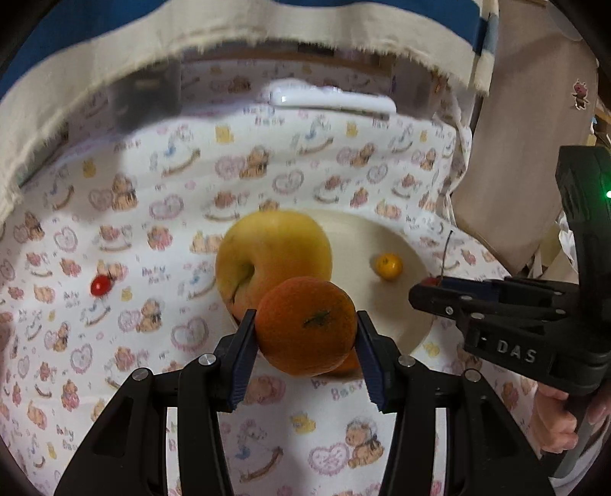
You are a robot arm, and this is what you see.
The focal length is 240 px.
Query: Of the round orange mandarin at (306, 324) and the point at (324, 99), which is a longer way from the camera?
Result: The point at (324, 99)
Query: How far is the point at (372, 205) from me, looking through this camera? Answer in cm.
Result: 33.8 cm
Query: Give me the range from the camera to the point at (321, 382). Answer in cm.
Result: 16.0 cm
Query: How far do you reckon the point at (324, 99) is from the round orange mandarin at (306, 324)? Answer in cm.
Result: 20.8 cm
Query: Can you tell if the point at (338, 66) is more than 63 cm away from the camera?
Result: No
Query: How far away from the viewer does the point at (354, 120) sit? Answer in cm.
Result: 21.7 cm
